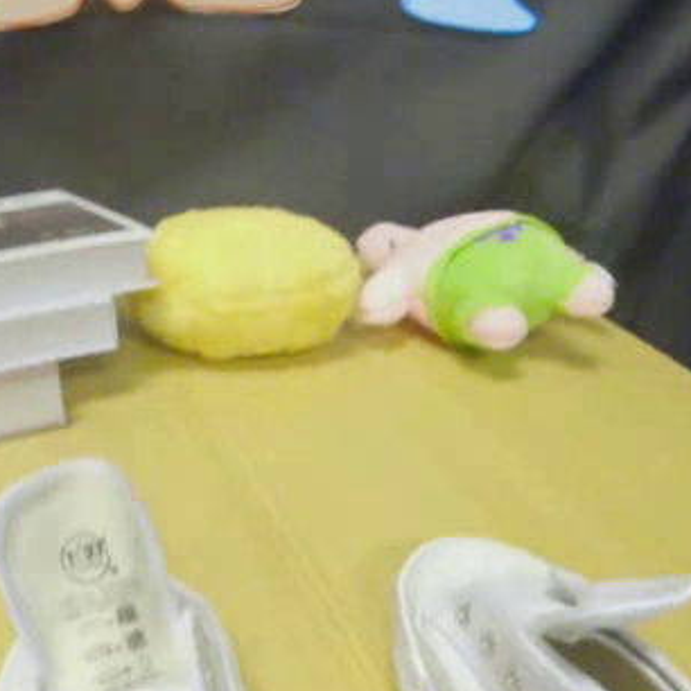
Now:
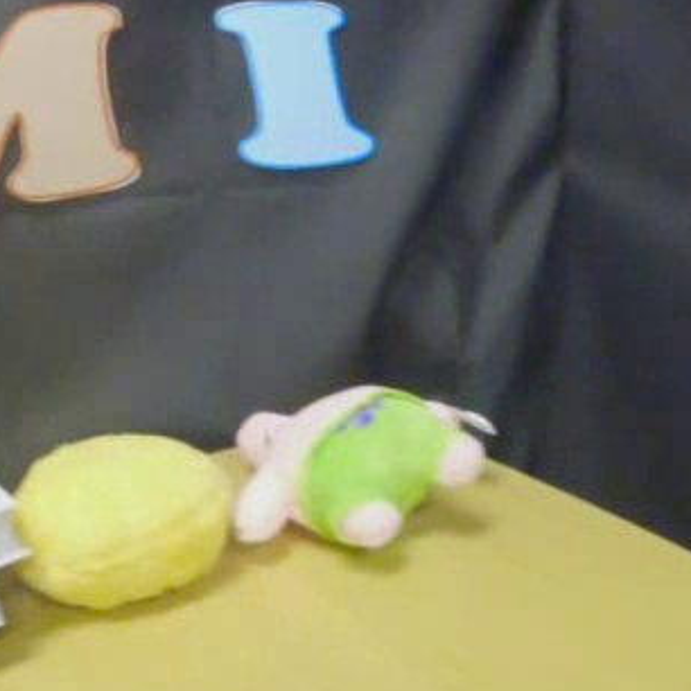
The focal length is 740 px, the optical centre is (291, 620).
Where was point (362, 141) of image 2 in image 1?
[524, 18]
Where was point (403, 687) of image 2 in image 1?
[517, 477]
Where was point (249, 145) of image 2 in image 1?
[412, 0]
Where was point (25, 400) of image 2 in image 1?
[143, 186]
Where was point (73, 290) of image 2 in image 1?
[215, 90]
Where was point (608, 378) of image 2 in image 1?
out of view
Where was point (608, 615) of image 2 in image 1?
out of view
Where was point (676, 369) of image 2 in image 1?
out of view
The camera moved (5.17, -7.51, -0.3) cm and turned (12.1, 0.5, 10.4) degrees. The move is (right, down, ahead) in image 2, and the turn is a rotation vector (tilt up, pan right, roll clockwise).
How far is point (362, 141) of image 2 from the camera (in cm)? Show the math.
Match in image 1: (524, 18)
Lens distortion: too large to triangulate
Depth: about 77.8 cm
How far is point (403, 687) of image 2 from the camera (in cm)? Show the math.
Match in image 1: (517, 477)
Lens distortion: too large to triangulate
Depth: about 43.4 cm
